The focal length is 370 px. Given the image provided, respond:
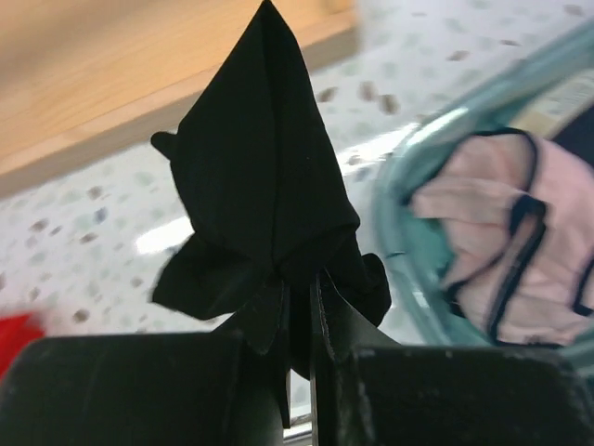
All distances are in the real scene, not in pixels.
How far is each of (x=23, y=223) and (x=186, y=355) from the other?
1.631ft

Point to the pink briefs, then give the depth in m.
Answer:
(520, 251), 0.268 m

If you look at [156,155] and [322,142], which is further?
[156,155]

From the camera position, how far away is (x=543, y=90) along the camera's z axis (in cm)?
30.2

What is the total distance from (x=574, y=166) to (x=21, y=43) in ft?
1.810

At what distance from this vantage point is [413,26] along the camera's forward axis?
0.341 metres

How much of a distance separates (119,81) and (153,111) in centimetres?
9.5

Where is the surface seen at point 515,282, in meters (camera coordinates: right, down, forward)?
(0.164, 0.042, 0.281)

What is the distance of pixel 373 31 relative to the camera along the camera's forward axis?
0.347 metres

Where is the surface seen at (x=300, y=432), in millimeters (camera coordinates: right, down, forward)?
(-4, 211, 376)

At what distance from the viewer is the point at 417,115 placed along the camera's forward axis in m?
0.344

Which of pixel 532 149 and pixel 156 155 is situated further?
pixel 156 155

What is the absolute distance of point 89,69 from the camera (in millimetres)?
389

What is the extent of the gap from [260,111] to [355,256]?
0.207 ft

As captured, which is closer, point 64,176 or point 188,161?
point 188,161

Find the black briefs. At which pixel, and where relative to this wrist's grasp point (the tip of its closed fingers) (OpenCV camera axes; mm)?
[264,177], offset (-11, -34, -38)

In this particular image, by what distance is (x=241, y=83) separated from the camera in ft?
0.355

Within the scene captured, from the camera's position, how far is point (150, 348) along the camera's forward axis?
1.32 inches

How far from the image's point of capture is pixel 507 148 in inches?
11.46

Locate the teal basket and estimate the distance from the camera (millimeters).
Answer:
[444,130], 266 millimeters
